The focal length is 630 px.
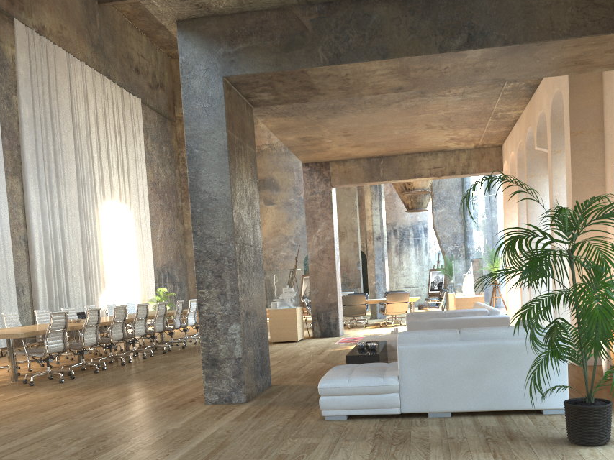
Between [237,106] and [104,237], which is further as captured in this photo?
[104,237]

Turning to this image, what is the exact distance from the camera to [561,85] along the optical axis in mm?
8042

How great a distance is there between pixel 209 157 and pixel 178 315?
7724 millimetres

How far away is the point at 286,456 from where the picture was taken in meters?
4.14

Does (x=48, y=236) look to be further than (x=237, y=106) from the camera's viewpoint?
Yes

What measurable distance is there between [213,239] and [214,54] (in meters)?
1.81

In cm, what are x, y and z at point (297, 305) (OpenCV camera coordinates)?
(-44, 353, 2965)

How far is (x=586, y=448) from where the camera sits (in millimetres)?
3868

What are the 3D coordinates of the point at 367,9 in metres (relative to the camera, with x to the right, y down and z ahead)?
(0.58, -2.06, 6.39)

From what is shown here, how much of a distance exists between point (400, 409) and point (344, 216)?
16068 millimetres

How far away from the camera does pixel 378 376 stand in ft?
17.1

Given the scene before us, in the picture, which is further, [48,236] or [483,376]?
[48,236]

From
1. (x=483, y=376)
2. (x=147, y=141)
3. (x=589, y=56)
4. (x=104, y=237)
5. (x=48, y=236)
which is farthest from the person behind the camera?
(x=147, y=141)

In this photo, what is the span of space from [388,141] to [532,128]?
9.90 ft

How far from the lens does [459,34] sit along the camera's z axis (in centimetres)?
622

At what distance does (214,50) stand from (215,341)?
2885mm

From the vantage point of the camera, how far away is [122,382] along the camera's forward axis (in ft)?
27.8

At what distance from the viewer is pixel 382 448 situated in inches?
165

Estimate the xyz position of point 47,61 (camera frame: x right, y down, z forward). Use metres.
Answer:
(-7.42, -4.73, 19.40)

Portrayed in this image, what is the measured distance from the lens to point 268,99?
7.41 m

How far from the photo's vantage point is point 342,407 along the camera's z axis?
5182 millimetres

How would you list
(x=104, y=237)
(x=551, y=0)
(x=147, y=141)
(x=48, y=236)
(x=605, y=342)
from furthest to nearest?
(x=147, y=141), (x=104, y=237), (x=48, y=236), (x=551, y=0), (x=605, y=342)

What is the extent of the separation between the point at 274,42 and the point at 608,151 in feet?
13.0
